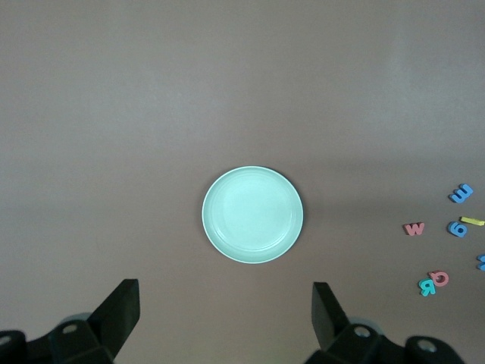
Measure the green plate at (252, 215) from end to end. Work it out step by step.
True size ≈ 20.1 cm
Endpoints: (201, 214), (303, 214)
Size in the image = 303 - 201 = 102 px
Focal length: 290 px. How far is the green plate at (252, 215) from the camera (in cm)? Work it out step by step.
Distance = focal length · true size / size in the image = 290 · 20.1 / 102 = 57.1 cm
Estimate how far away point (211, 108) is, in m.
0.573
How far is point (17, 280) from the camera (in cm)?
66.1
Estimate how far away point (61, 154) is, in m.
0.605
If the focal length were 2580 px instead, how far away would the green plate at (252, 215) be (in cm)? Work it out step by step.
Distance = focal length · true size / size in the image = 2580 · 20.1 / 102 = 508.4 cm
